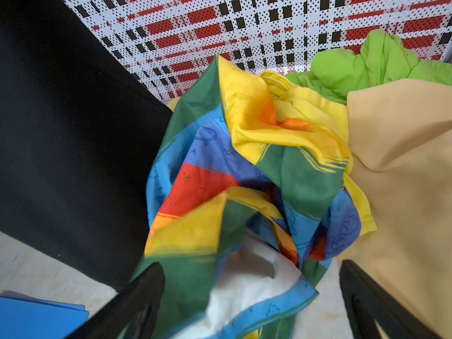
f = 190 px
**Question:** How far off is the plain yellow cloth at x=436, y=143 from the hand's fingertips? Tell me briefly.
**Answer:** It measures 252 mm.

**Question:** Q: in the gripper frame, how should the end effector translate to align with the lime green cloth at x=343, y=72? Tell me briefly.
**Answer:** Translate 173 mm to the right and 73 mm up.

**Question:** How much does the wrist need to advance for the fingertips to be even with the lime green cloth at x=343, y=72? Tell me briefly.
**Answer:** Around 324 mm forward.

